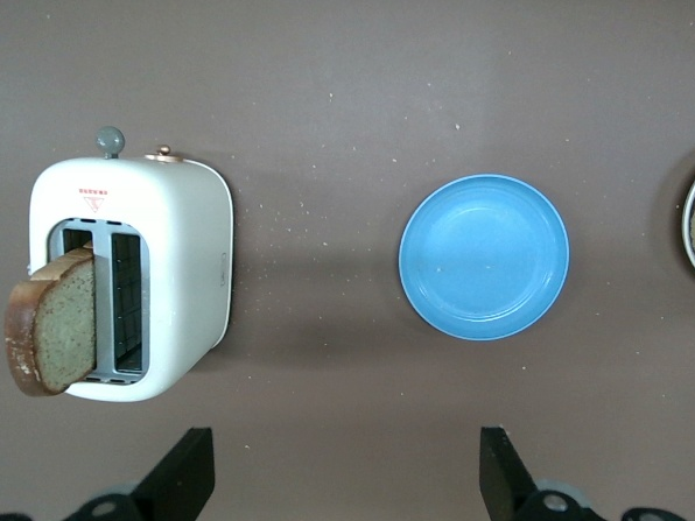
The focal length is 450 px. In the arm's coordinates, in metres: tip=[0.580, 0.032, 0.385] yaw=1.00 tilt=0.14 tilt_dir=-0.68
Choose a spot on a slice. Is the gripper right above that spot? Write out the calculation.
Slice: pixel (53, 337)
Where the gripper would land: (373, 243)
Gap right in the picture ≈ -0.243 m
Gap up in the picture ≈ -0.029 m
Picture right, in the arm's axes = (cos(yaw), sin(yaw)) = (cos(1.00), sin(1.00)) = (0.540, 0.841)
Picture up, in the arm's axes = (-sin(yaw), cos(yaw)) = (-0.841, 0.540)
Move = gap right × picture right + gap up × picture up = -0.243 × (0.540, 0.841) + (-0.029) × (-0.841, 0.540) = (-0.107, -0.220) m
Goal = tip + move = (0.580, 0.032) + (-0.107, -0.220) = (0.473, -0.188) m
Length of the move = √((-0.107)² + (-0.220)²) = 0.245 m
Lined up (within 0.02 m)? 0.245 ≥ 0.02, so no
